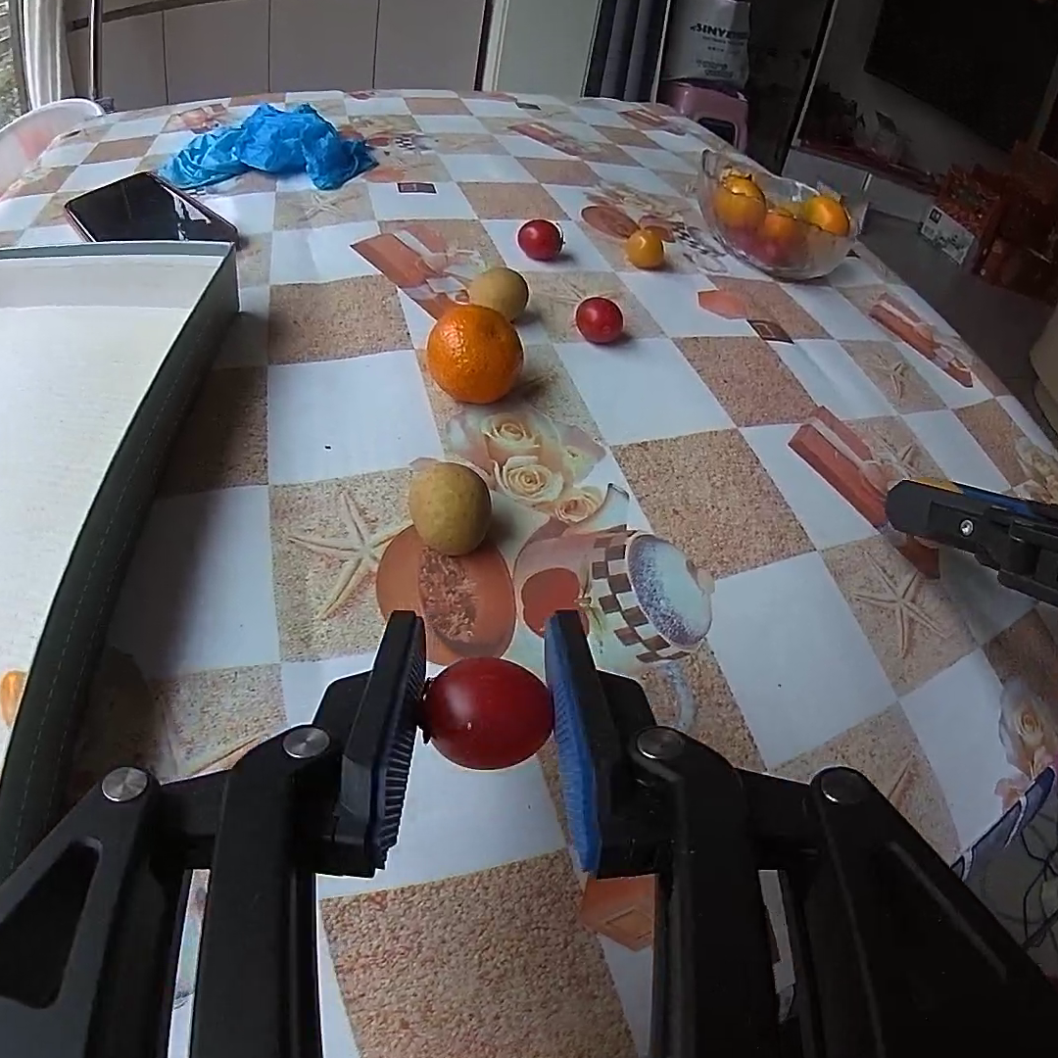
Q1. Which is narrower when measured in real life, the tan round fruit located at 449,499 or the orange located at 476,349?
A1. the tan round fruit

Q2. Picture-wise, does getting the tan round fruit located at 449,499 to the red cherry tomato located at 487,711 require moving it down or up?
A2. down

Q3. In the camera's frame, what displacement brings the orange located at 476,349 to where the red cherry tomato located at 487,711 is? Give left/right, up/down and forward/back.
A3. right 0 centimeters / down 9 centimeters / back 12 centimeters

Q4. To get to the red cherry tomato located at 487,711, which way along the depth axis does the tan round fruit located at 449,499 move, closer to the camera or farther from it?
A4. closer

